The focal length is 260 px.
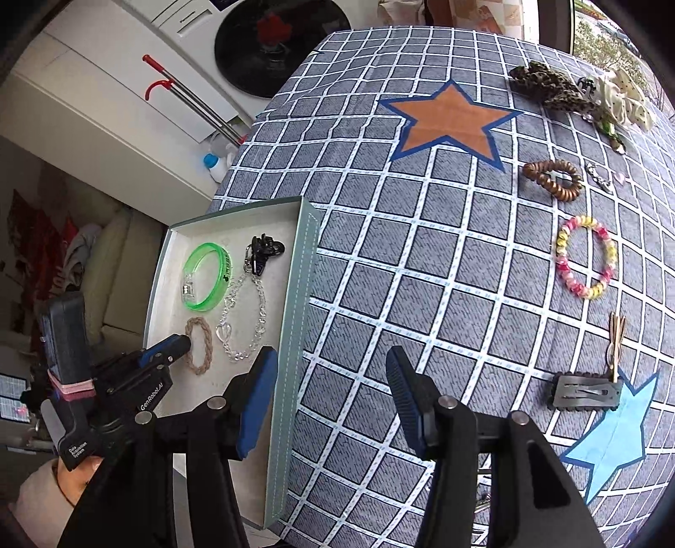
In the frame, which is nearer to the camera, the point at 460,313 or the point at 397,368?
the point at 397,368

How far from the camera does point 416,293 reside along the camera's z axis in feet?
0.60

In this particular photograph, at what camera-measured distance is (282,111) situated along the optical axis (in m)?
0.30

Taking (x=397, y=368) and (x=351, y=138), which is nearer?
(x=397, y=368)

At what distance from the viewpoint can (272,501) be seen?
0.15 meters

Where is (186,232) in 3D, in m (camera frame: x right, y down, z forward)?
(-0.186, -0.071, 0.293)

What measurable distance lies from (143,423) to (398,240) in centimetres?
19.8

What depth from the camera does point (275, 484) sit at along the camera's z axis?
16.0 cm

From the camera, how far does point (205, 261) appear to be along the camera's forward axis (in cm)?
27.8

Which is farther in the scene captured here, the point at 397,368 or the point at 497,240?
the point at 497,240

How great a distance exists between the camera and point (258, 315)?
0.23 metres

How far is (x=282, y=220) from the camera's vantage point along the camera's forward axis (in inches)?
9.50

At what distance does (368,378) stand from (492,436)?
123mm

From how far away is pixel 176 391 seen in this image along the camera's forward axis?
253 mm

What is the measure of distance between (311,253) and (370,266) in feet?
0.16

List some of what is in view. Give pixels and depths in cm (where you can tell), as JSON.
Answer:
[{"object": "grey hair clip", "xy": [586, 394]}, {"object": "crystal chain", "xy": [244, 320]}, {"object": "brown bead bracelet", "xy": [552, 179]}, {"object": "pink-and-yellow bracelet", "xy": [586, 257]}, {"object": "tray", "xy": [295, 316], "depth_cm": 19.4}, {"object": "leopard scrunchie", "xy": [544, 86]}]

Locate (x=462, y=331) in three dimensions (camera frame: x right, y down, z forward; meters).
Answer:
(0.092, 0.031, 0.163)

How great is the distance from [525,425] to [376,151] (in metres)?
0.25
